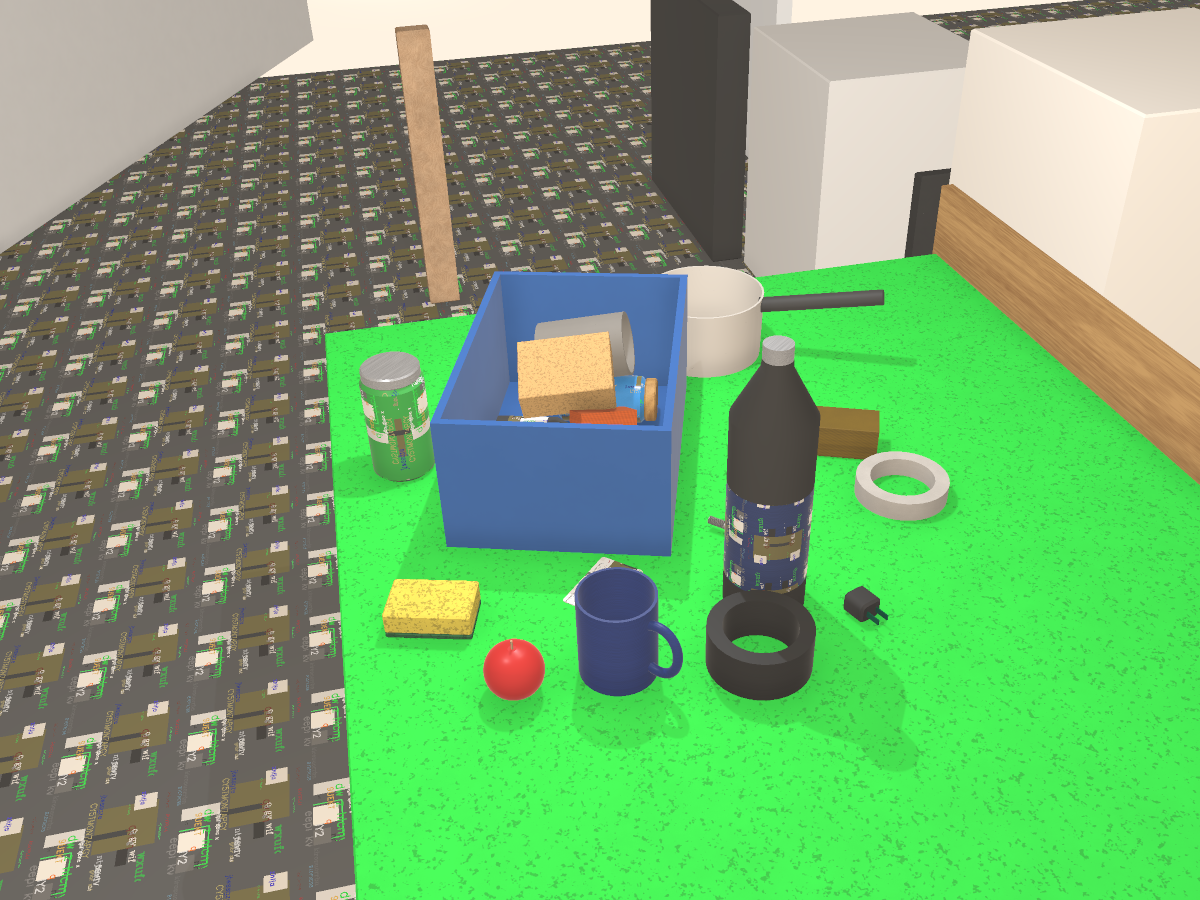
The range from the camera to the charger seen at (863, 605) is 1.2 m.
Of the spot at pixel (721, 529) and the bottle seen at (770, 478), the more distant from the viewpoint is the spot at pixel (721, 529).
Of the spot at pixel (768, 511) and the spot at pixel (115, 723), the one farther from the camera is the spot at pixel (115, 723).
